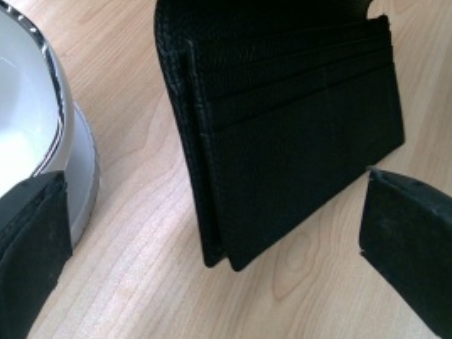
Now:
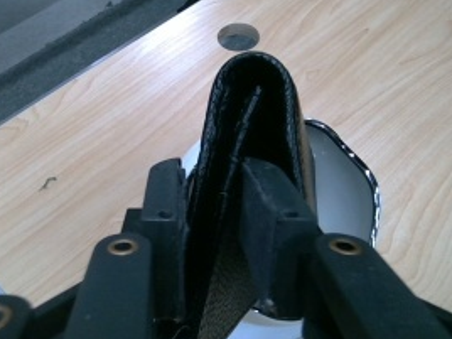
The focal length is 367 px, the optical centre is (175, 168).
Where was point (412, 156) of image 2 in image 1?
hidden
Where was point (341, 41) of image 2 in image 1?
out of view
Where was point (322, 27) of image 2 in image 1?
out of view
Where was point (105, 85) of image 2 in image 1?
out of view
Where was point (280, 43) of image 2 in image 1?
out of view
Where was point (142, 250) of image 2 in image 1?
on the gripper
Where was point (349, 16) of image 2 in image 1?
out of view
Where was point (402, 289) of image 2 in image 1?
on the gripper
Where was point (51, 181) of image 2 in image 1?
out of view
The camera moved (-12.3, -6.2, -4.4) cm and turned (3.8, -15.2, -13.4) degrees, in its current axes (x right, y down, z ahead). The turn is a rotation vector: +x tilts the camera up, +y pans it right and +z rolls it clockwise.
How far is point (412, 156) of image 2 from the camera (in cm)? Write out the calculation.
Same point in image 1: hidden, so can't triangulate
Depth by eye ≈ 33.2 cm
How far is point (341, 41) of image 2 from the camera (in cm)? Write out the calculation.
Same point in image 1: out of view, so can't triangulate
Depth by eye ≈ 41.4 cm
